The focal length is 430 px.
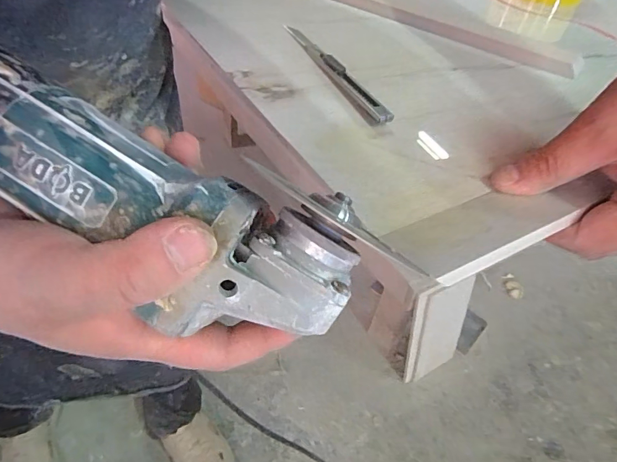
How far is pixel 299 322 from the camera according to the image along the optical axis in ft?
0.576

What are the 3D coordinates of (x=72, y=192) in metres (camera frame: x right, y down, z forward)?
(-0.094, -0.016, 0.172)

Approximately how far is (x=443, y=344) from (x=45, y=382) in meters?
0.863

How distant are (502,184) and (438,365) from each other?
1004mm

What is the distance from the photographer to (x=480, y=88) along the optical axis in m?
0.337

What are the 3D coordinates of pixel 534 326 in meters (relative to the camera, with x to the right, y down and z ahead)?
(0.666, 0.283, 1.276)

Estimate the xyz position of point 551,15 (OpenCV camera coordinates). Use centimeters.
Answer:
(29.3, -26.0, 52.1)

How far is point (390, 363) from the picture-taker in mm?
1158

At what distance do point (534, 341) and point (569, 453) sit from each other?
1.038 ft

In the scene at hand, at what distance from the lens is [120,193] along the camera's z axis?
172mm

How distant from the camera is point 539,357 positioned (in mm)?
1205

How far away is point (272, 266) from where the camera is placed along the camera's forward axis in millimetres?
174

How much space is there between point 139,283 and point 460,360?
117.7cm

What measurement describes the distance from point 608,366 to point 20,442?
145.4cm

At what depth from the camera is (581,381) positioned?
3.818 ft

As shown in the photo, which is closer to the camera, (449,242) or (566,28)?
(449,242)

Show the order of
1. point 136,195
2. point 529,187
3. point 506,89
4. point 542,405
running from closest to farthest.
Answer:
point 136,195 < point 529,187 < point 506,89 < point 542,405

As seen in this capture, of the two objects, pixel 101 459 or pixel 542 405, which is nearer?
pixel 101 459

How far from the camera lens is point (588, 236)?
218 millimetres

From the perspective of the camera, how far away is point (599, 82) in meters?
0.354

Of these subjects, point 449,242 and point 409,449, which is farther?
point 409,449

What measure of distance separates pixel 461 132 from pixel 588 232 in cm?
10.6

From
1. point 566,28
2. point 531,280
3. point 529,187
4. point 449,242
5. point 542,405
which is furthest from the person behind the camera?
point 531,280
